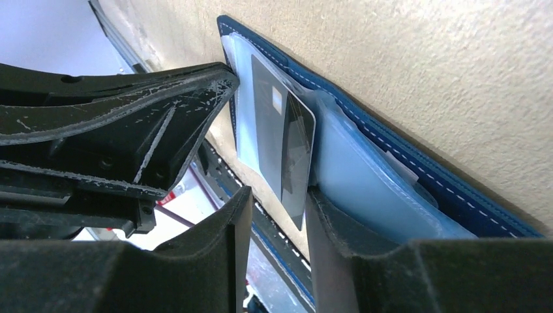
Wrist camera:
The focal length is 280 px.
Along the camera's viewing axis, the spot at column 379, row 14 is 8 centimetres out.
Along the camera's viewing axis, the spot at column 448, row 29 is 6 centimetres out.
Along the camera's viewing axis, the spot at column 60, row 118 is 12 centimetres out.
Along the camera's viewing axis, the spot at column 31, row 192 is 12 centimetres out.
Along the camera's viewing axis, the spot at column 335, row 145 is 11 centimetres out.
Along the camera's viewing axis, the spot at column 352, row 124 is 10 centimetres out.
